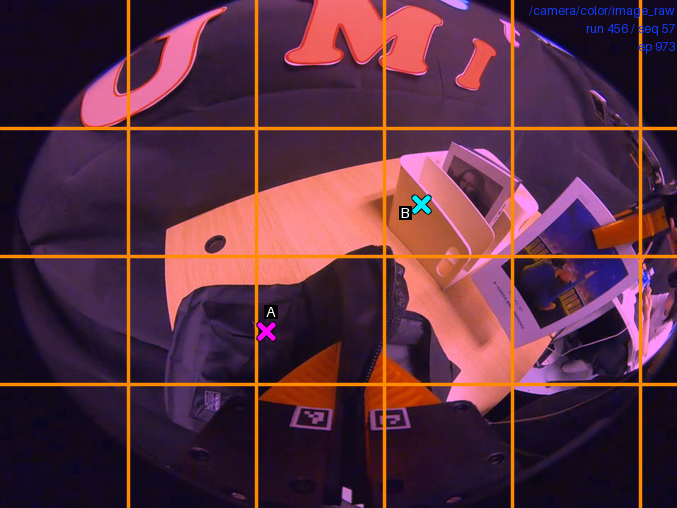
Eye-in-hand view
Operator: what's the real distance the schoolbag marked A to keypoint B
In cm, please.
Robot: 37.5 cm
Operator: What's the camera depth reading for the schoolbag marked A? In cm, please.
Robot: 31.0 cm
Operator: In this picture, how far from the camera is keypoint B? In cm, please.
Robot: 40.8 cm
